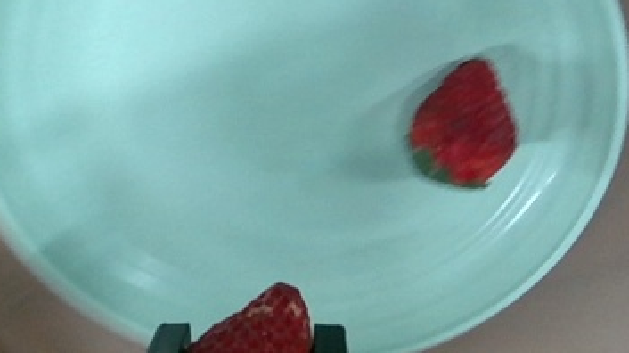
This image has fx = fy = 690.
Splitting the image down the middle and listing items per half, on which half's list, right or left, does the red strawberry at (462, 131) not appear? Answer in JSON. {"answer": "left"}
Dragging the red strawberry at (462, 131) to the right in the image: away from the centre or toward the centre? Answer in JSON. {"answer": "away from the centre"}
